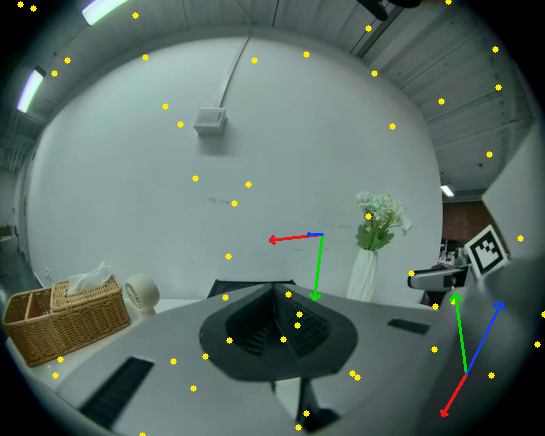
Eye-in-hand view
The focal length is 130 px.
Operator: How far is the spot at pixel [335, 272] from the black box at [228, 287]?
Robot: 378 millimeters.
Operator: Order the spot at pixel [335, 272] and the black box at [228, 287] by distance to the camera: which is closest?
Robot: The black box at [228, 287].
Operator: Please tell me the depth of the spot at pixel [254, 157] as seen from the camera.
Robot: 385 millimeters.
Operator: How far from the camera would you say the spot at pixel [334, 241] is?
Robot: 435 millimeters.
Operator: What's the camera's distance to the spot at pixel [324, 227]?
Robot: 427 millimeters.
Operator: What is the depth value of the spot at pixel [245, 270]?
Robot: 385 millimeters.
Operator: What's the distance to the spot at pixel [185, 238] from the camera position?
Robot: 354 millimeters.
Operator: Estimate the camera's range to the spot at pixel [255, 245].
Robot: 390 millimeters.
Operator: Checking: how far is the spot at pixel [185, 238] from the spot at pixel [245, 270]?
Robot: 214 millimeters.
